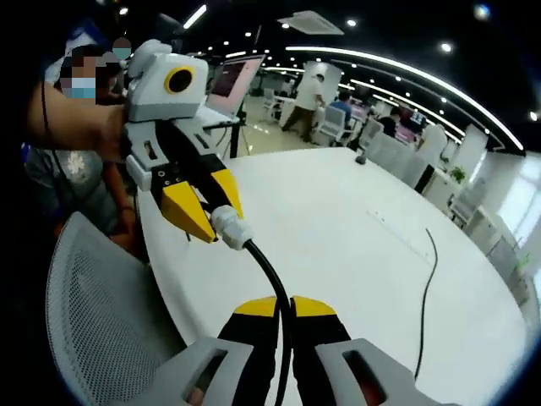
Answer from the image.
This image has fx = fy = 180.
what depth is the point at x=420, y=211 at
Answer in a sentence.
The depth is 0.646 m.
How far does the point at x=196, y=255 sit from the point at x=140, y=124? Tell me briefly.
Just about 0.252 m.
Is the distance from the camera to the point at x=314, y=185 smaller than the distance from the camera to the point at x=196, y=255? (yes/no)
No
